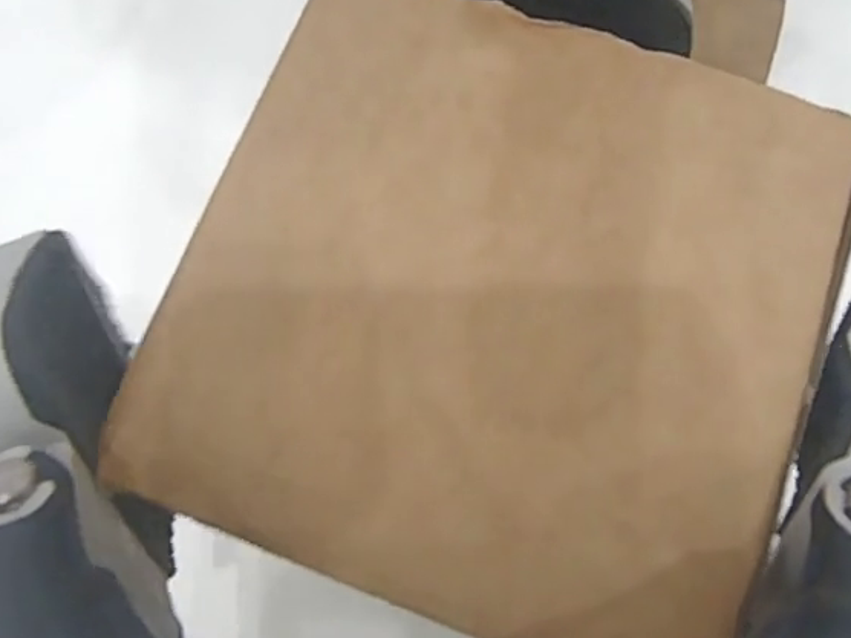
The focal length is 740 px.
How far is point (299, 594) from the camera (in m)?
0.155
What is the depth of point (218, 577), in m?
0.156
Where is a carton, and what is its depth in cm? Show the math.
Position in the image: (515, 302)
Endpoints: (249, 121), (823, 355)
Size in pixels = √((823 − 249)² + (355 − 121)²) = 620 px
Actual size ≈ 8.2 cm
Depth = focal length × actual size / size in pixels = 740 × 8.2 / 620 = 9.8 cm
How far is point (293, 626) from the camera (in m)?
0.153
